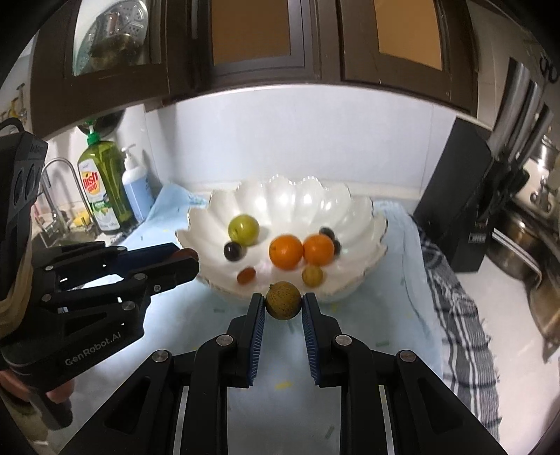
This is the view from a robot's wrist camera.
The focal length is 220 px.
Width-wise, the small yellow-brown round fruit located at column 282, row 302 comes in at 0.8 inches.
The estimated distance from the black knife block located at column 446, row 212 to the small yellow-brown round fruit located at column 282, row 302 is 12.1 inches.
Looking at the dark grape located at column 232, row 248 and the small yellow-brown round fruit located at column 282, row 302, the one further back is the dark grape.
